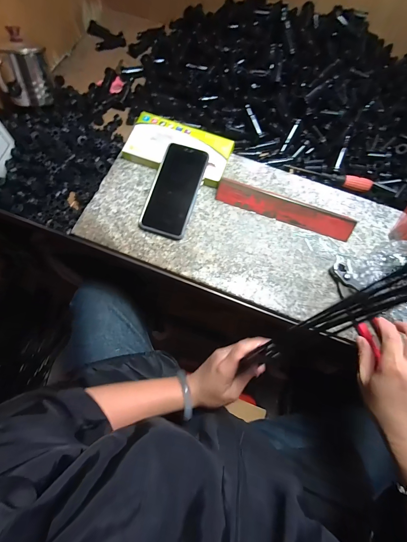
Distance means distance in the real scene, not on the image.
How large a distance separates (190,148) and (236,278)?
23.4 centimetres

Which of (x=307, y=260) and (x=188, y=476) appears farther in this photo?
(x=307, y=260)

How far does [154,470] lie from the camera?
0.718ft

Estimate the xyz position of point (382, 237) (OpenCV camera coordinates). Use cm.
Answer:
(29.9, -5.7, 43.9)

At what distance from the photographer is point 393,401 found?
0.977 feet

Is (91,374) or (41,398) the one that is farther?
(91,374)

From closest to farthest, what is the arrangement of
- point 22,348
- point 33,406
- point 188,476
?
point 188,476 → point 33,406 → point 22,348

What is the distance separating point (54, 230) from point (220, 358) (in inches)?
13.21

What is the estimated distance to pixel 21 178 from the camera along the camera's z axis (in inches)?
16.43

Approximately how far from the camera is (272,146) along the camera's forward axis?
49.7 cm

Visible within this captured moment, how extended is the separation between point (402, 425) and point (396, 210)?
0.356 meters

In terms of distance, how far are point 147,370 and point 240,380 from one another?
8.43 inches

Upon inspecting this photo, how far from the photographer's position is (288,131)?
1.600ft

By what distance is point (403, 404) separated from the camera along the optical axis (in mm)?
294

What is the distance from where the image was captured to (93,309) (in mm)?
479

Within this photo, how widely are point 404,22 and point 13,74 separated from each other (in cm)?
72.4

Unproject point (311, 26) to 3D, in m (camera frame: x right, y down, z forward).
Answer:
(0.203, -0.461, 0.491)

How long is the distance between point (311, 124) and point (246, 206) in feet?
0.732

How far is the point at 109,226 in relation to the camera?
1.347 ft

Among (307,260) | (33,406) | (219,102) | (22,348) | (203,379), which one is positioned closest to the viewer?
(33,406)

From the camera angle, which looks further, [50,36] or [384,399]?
[50,36]

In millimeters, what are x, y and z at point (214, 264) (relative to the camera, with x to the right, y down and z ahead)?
(16, -10, 404)

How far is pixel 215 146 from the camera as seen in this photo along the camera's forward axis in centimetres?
44.3
